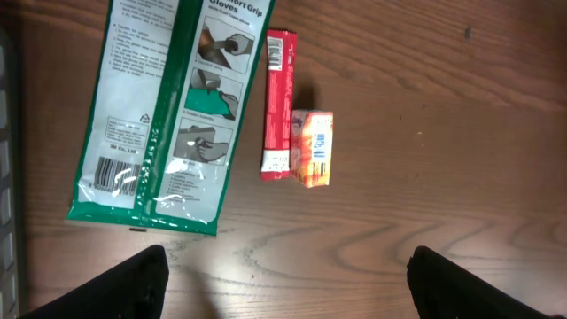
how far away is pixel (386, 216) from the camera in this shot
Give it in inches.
I'd estimate 15.3 in.
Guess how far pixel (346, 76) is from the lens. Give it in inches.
13.0 in from the camera.
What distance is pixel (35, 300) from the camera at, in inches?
It's about 11.1 in away.
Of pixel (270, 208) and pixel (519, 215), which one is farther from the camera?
I'd go with pixel (519, 215).
